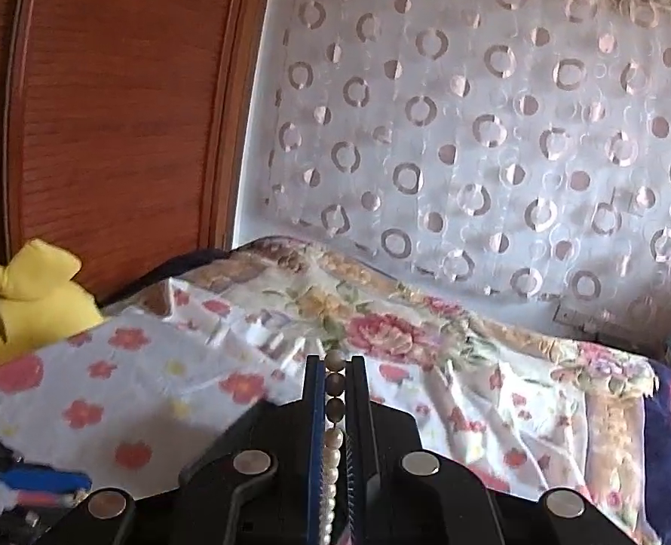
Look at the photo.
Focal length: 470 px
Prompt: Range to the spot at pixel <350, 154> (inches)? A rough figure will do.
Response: about 87in

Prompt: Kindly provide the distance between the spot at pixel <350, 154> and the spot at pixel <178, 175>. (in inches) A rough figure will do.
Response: about 43in

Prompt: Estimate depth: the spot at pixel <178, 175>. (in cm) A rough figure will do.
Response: about 128cm

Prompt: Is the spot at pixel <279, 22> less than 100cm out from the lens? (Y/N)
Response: N

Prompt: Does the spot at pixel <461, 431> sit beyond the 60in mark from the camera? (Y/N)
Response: N

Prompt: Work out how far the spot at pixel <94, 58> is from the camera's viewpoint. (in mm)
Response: about 862mm

